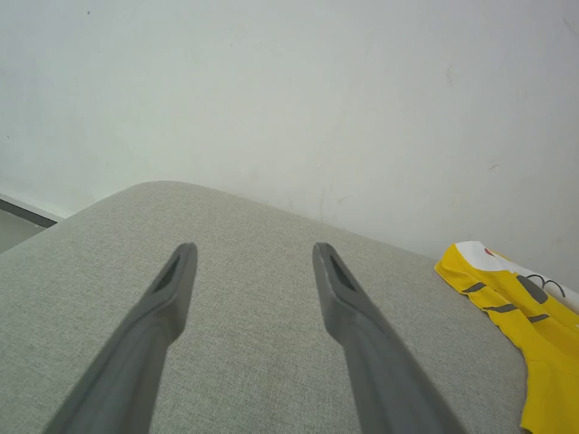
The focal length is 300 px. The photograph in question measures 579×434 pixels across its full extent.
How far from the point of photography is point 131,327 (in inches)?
2.74

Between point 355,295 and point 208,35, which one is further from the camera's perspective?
point 208,35

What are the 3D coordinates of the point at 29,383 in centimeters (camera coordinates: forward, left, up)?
(17.5, 16.6, -10.7)

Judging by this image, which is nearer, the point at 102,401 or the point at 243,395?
the point at 102,401

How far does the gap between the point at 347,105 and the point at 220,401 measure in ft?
1.48

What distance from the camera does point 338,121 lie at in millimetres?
511

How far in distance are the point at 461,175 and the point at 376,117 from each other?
168 millimetres

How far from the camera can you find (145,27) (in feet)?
1.67

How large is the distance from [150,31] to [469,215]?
25.59 inches

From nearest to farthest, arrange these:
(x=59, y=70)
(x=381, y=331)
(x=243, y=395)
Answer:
(x=381, y=331)
(x=243, y=395)
(x=59, y=70)

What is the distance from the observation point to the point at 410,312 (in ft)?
0.99

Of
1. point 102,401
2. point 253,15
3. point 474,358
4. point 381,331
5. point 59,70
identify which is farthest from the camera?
point 59,70

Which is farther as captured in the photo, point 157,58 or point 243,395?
point 157,58

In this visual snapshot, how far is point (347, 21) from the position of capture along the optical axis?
0.44 metres

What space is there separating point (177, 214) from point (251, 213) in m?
0.10

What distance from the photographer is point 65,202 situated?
770 mm

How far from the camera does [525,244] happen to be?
52.9cm

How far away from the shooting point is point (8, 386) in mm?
170

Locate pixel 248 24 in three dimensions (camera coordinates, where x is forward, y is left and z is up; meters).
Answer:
(0.472, 0.067, 0.314)

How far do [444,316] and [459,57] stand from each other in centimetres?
35.8

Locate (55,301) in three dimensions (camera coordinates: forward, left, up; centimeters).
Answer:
(22.9, 19.2, -7.0)

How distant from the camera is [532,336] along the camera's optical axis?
11.44 inches

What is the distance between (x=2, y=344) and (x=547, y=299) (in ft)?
1.61
